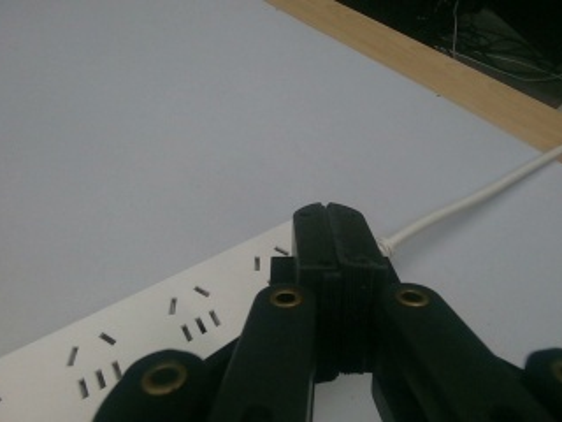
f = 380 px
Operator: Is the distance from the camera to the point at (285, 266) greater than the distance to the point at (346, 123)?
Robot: no
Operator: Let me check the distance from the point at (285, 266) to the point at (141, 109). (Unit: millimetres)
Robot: About 249 mm apart.
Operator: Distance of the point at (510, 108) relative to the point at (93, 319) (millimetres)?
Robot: About 354 mm apart.
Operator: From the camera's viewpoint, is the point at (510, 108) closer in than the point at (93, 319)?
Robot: no
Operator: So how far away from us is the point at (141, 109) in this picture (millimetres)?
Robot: That's 293 mm.
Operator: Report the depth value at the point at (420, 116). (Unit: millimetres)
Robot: 300 mm.
